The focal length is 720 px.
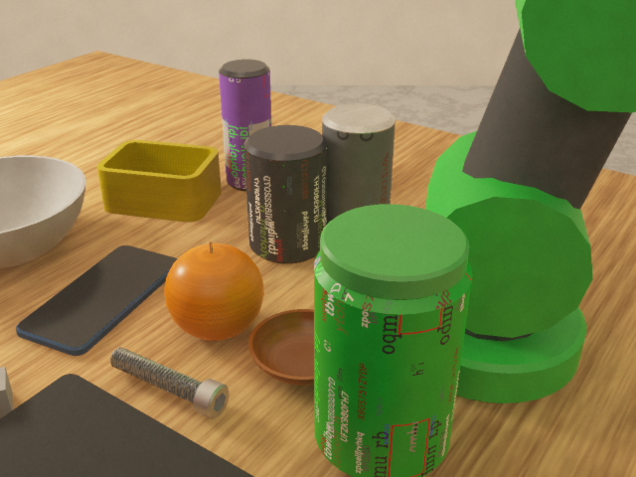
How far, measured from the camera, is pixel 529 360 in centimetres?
49.2

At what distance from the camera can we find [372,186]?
65.1 centimetres

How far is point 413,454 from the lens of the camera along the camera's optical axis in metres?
0.43

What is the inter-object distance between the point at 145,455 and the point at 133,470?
1.3cm

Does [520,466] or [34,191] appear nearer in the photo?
[520,466]

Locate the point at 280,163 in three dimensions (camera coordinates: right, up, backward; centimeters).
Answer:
(-3.2, 6.3, -60.3)

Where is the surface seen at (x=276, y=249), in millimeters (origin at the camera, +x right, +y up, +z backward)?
(-38, -10, -648)

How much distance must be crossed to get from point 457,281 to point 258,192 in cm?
28.0

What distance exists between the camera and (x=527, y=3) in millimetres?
377

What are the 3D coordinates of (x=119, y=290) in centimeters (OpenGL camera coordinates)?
(-17.0, -4.5, -60.7)

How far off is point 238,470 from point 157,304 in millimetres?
207

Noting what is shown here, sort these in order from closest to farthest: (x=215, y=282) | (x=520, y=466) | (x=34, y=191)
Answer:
(x=520, y=466) → (x=215, y=282) → (x=34, y=191)

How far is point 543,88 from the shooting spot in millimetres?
420

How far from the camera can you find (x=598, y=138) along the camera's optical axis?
43.1 cm

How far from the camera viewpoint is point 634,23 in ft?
1.22

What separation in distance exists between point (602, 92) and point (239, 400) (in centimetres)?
30.6

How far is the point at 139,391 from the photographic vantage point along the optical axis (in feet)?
1.68

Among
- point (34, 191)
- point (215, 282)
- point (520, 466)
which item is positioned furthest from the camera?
point (34, 191)

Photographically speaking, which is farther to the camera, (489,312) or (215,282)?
(215,282)

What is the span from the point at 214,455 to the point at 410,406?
131 millimetres

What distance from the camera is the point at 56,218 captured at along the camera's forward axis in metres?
0.62

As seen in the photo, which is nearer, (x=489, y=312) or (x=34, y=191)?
(x=489, y=312)

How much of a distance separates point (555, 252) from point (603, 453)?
136 millimetres
